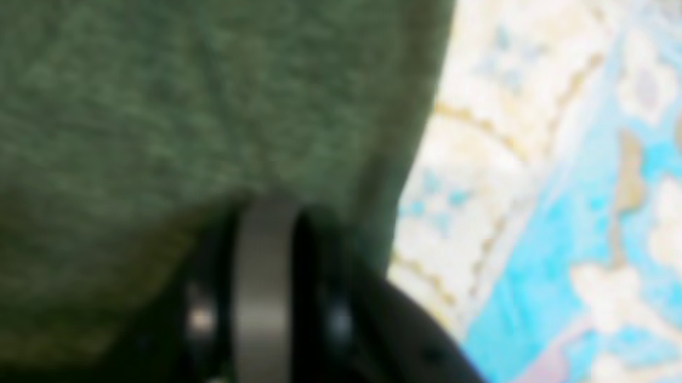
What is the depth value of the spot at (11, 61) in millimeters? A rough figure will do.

110 mm, roughly.

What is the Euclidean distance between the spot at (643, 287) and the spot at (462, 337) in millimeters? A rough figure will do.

About 36 mm apart.

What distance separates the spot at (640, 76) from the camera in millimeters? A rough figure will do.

Somewhere near 130 mm.

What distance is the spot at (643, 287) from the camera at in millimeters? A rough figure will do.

Its depth is about 128 mm.

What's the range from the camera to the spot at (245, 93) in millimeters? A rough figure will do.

117 mm.

